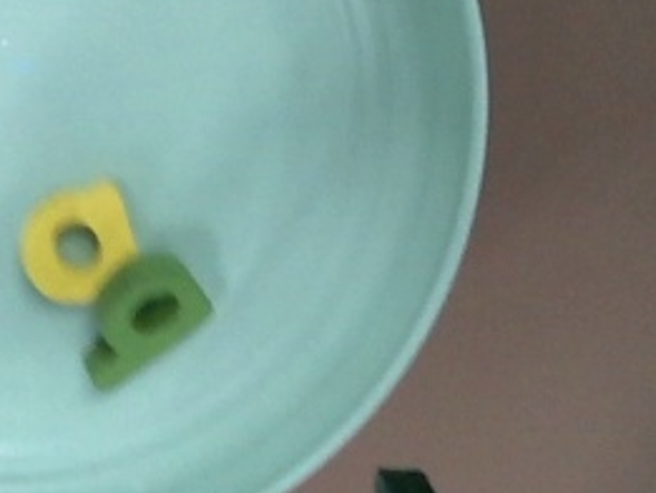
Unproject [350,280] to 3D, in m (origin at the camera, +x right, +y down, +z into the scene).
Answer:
(0.004, 0.007, 0.230)

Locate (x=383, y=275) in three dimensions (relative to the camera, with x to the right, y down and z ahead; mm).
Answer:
(12, 6, 229)

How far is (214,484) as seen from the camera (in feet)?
0.743

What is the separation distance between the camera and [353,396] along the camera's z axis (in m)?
0.227

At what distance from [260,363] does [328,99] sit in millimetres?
63

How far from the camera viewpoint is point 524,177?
0.247m

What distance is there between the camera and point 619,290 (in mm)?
261

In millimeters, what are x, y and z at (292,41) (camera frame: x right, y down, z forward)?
(-8, -46, 219)

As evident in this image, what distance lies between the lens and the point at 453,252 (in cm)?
22.1

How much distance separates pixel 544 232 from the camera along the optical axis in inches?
9.92

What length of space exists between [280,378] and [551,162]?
0.085 metres

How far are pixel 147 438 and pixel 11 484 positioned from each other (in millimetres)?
32

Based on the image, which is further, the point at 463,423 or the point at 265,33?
the point at 463,423

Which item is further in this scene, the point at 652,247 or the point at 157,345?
the point at 652,247

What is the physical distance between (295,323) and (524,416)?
0.069m

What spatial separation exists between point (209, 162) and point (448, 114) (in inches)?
2.12

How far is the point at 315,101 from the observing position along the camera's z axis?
224 millimetres

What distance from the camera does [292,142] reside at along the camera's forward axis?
225 mm

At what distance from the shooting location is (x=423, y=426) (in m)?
0.255

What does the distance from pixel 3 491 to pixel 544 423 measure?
13.5cm
